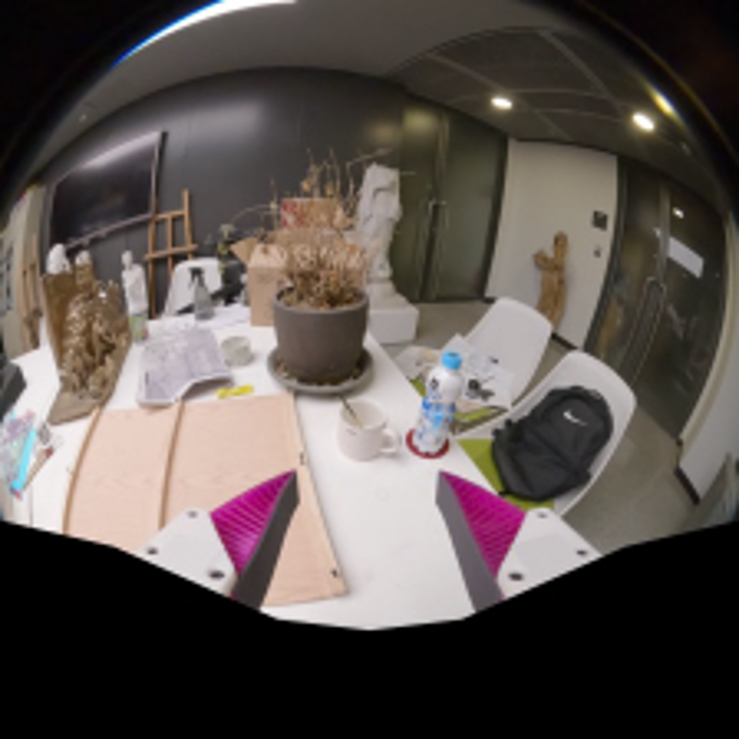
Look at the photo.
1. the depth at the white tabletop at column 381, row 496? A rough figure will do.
45 centimeters
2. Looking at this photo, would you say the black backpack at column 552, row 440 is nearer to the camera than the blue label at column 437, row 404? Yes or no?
no
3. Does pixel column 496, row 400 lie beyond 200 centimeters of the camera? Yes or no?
no
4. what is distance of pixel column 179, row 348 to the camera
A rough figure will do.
75 centimeters
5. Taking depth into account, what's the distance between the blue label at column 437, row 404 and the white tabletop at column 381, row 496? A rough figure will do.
18 centimeters
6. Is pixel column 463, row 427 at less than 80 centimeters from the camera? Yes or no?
no
